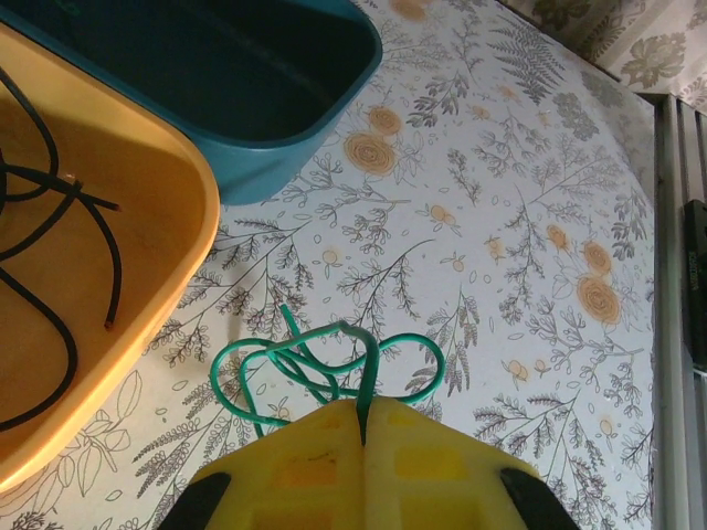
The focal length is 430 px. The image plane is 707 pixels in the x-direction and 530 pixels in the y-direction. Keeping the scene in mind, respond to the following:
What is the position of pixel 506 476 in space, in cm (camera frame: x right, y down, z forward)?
(2.2, 3.1, 6.2)

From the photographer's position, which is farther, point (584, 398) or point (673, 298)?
point (673, 298)

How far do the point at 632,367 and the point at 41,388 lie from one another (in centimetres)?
34.6

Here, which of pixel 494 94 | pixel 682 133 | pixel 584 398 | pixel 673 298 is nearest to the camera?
pixel 584 398

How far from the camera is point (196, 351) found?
0.205 meters

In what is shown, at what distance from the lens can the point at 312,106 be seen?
306 millimetres

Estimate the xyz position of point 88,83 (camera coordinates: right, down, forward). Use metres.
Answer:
(-0.111, -0.075, 0.175)

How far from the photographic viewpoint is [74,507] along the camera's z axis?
162 mm

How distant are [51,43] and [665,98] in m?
0.660

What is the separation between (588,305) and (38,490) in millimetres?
332

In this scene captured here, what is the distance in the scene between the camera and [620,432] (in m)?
0.268

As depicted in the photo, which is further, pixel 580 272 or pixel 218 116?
pixel 580 272

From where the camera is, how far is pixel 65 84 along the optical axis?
0.582ft

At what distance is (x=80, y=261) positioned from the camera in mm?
202

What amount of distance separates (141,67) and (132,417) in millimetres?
215

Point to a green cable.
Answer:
[322, 366]

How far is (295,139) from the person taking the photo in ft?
0.655

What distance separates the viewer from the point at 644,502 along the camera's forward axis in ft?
0.818
